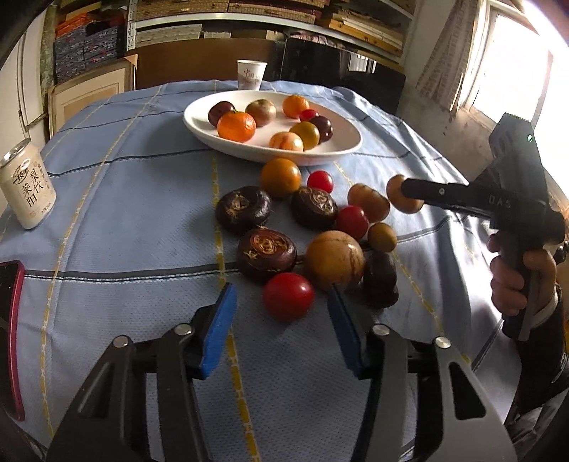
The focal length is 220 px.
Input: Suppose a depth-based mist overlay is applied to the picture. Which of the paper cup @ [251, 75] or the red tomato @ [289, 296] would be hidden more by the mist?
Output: The paper cup
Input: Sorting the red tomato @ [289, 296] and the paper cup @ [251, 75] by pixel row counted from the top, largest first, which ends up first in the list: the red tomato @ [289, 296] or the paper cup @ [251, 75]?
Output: The red tomato
